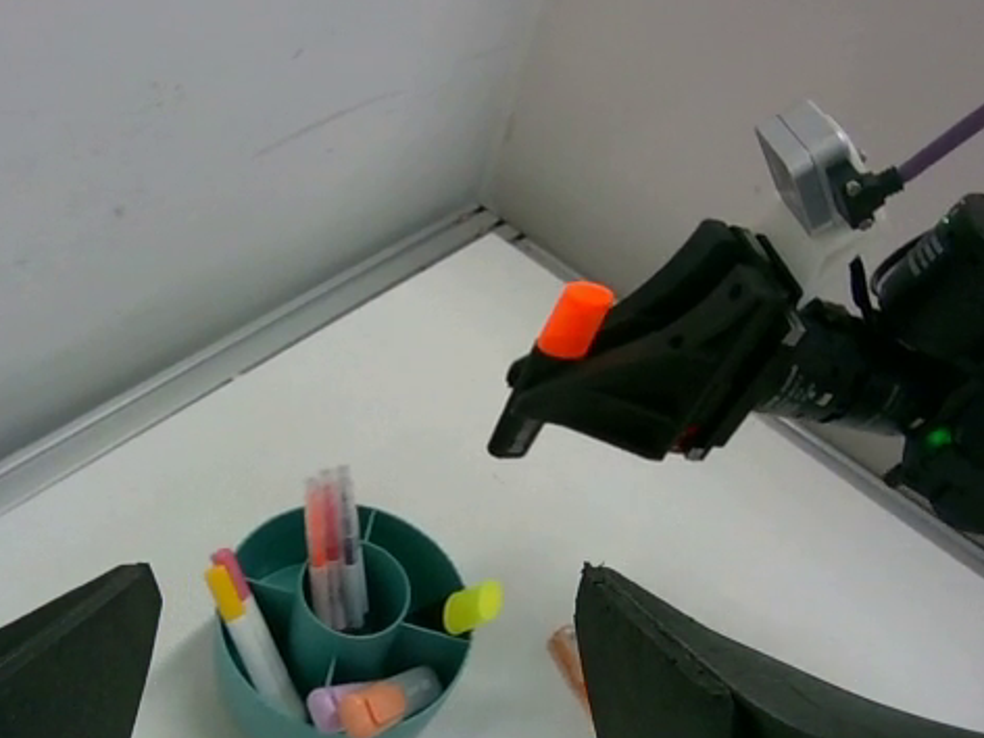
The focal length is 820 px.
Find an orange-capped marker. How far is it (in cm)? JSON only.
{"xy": [570, 330], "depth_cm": 37.9}
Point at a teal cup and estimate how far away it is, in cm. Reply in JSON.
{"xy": [399, 586], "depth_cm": 46.5}
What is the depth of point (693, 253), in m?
0.385
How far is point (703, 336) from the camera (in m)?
0.358
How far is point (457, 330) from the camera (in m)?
0.786
